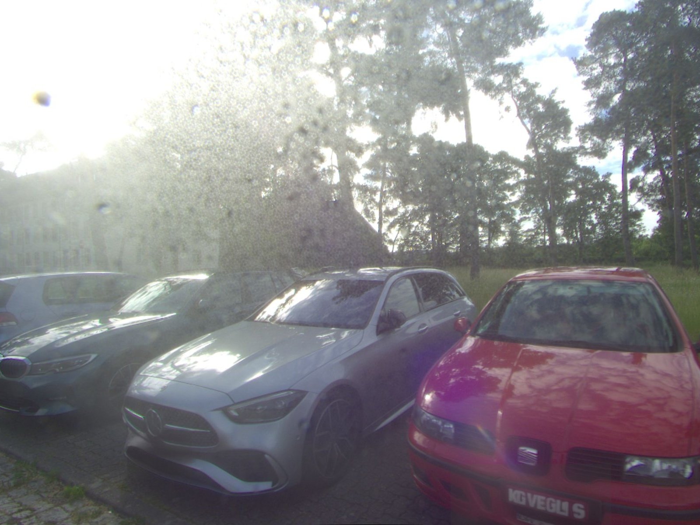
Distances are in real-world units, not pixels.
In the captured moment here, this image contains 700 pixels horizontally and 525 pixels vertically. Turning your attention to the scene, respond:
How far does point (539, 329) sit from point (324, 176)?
7.60m

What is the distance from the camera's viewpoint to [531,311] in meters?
4.89

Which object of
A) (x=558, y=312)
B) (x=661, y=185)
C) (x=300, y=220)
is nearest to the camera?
(x=558, y=312)

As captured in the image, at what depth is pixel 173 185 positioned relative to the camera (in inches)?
1015

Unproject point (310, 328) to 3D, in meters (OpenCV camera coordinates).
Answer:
(-0.34, 0.56, 3.78)

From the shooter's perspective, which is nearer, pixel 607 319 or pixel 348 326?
pixel 348 326

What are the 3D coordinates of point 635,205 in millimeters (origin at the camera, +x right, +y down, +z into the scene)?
(29809, -5714, 43695)

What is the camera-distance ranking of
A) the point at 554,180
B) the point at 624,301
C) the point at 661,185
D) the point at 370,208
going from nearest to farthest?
the point at 624,301 → the point at 370,208 → the point at 661,185 → the point at 554,180

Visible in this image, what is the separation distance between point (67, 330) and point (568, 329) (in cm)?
513

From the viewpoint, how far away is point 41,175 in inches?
949

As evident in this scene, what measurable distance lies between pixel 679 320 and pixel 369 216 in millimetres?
11386

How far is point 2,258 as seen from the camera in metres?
73.9

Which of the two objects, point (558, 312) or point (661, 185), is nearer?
point (558, 312)

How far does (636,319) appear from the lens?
427cm

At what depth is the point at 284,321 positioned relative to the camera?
161 inches

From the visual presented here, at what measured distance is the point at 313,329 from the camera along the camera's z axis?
3751 millimetres

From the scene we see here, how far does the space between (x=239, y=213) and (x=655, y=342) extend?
23.7 metres

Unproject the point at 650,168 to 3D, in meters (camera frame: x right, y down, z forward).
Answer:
(31.03, -9.35, 43.28)

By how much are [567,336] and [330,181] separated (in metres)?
8.33

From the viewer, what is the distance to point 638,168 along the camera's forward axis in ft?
144

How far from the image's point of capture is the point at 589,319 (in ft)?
14.7

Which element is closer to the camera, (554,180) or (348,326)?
(348,326)

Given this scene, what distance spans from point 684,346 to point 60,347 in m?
5.20
